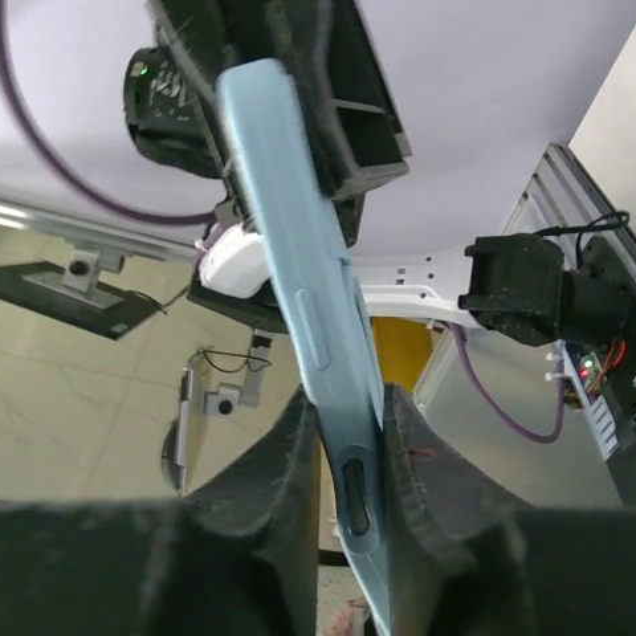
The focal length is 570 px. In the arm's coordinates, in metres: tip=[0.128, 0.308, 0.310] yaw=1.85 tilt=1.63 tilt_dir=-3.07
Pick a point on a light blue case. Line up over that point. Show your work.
Light blue case: pixel (318, 290)
Going straight down, the gripper lands: right of the picture
Gap right in the picture ≈ 0.038 m (measured in the arm's xy plane; from this camera angle, the point appears left of the landing spot)
Gap up in the picture ≈ -0.014 m
Picture right, in the arm's axes = (cos(yaw), sin(yaw)) = (cos(1.85), sin(1.85)) = (-0.276, 0.961)
Picture up, in the arm's axes = (-sin(yaw), cos(yaw)) = (-0.961, -0.276)
Move = gap right × picture right + gap up × picture up = 0.038 × (-0.276, 0.961) + (-0.014) × (-0.961, -0.276) = (0.003, 0.040) m
Goal = tip + move = (0.128, 0.308) + (0.003, 0.040) = (0.131, 0.348) m
Length of the move = √(0.003² + 0.040²) = 0.040 m
Lined up already (within 0.02 m)? 0.040 ≥ 0.02, so no
